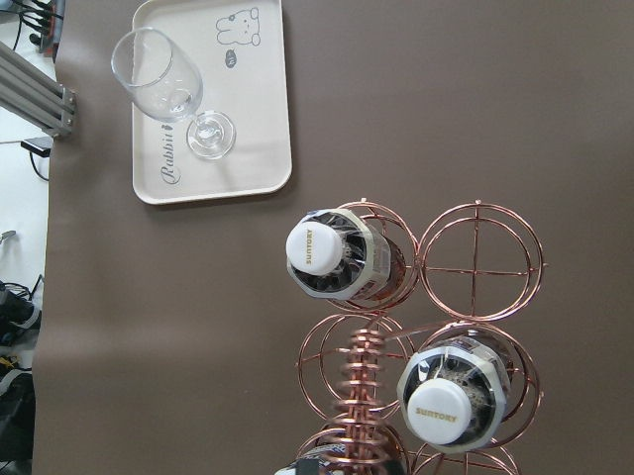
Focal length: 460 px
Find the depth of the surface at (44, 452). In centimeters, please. About 60.0 cm.
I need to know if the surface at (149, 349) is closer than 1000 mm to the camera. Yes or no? Yes.
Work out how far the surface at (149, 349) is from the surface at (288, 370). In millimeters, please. About 187 mm.
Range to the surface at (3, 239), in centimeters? About 76.1 cm.
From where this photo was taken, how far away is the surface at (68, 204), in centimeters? About 64.7 cm.
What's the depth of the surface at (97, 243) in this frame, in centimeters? About 63.4 cm.
